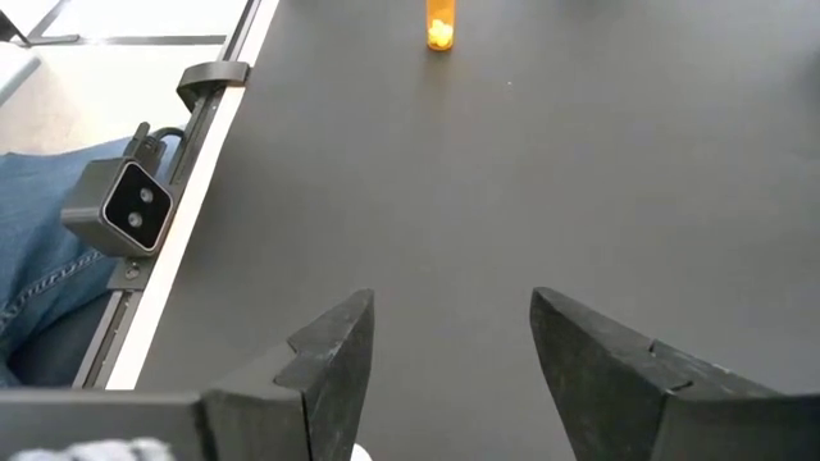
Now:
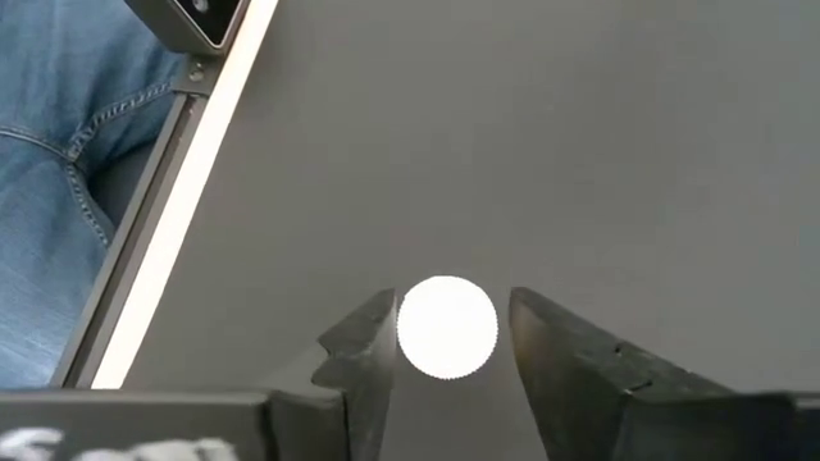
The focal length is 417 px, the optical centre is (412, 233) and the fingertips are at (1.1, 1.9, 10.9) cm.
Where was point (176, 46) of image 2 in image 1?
[112, 252]
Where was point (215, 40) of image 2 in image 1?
[148, 245]
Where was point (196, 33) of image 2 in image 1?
[130, 244]
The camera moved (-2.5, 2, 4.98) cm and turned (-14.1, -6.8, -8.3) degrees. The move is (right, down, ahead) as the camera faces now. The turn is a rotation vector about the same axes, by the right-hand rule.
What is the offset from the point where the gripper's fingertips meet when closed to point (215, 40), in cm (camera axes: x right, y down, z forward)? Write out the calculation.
Same point in image 1: (148, 245)
Lens distortion: small
Corrected for the turn = (148, 245) rotated by (14.1, 6.8, 8.3) degrees = (214, 110)
Disparity in y = 110 - 40 = 70 px
Pixels from centre = 110 - 233 = -123 px
Depth = (focal length * move down - pixels from centre * move ahead) / disparity = (417 * 2 - (-123) * 4.98) / 70 = (834 - (-612.54)) / 70 = 1446.54 / 70 = 20.7 cm
Right of the camera ≈ -9.9 cm
Down from the camera ≈ -9.7 cm
From the fingertips = (right, down, depth) - fingertips = (-9.9, -9.7, 20.7) - (1.1, 1.9, 10.9) = (-11.0, -11.6, 9.8) cm
Is that point where the fingertips would close? no
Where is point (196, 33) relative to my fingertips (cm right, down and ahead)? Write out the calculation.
Same point in image 1: (130, 244)
Lens distortion: small
Corrected for the turn = (130, 244) rotated by (14.1, 6.8, 8.3) degrees = (197, 106)
Disparity in y = 106 - 33 = 73 px
Pixels from centre = 106 - 233 = -127 px
Depth = (focal length * move down - pixels from centre * move ahead) / disparity = (417 * 2 - (-127) * 4.98) / 73 = (834 - (-632.46)) / 73 = 1466.46 / 73 = 20.1 cm
Right of the camera = (x - centre x) * depth / focal length = (196 - 412) * 20.1 / 417 = -10.4 cm
Down from the camera = (y - centre y) * depth / focal length = (33 - 233) * 20.1 / 417 = -9.6 cm
From the fingertips = (right, down, depth) - fingertips = (-10.4, -9.6, 20.1) - (1.1, 1.9, 10.9) = (-11.5, -11.5, 9.2) cm
Is that point where the fingertips would close? no
